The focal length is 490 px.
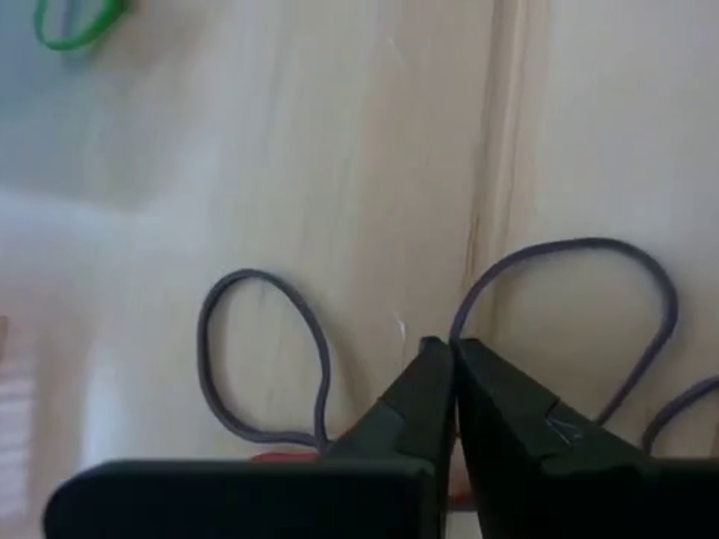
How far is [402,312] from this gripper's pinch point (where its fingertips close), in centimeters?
1.8

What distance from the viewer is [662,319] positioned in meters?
0.097

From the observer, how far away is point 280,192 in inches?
5.14

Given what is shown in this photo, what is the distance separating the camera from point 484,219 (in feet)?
0.366

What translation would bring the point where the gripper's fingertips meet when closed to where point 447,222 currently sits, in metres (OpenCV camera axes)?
(-0.001, -0.031, 0.007)

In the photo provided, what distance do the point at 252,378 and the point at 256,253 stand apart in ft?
0.107

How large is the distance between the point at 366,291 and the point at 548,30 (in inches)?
2.96

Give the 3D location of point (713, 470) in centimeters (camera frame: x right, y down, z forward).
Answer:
(2.6, 1.5, 3.2)

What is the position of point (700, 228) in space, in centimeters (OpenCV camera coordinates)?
(7.2, -0.9, 9.6)

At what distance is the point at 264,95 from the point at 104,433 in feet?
0.347

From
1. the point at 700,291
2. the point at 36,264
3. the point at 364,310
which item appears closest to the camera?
the point at 700,291

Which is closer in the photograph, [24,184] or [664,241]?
[664,241]

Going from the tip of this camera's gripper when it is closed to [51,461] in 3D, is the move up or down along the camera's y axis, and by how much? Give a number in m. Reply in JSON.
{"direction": "down", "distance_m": 0.037}

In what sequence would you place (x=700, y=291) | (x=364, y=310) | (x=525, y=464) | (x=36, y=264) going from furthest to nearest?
(x=36, y=264), (x=364, y=310), (x=700, y=291), (x=525, y=464)

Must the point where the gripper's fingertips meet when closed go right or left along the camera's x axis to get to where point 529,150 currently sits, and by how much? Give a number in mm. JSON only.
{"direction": "right", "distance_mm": 18}

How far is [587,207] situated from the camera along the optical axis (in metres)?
0.104

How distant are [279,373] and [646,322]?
0.088m

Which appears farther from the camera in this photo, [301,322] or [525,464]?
[301,322]

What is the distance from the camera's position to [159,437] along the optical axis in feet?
0.456

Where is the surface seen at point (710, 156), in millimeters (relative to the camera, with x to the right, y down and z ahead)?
(75, -24, 96)

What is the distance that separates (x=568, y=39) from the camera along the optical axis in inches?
4.22

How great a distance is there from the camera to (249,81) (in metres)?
0.136

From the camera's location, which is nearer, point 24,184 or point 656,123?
point 656,123

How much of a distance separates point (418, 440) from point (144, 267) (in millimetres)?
109

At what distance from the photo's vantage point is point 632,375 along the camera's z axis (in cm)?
9.8

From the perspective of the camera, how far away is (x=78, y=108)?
0.511 feet

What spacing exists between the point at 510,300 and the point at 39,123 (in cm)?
15.2
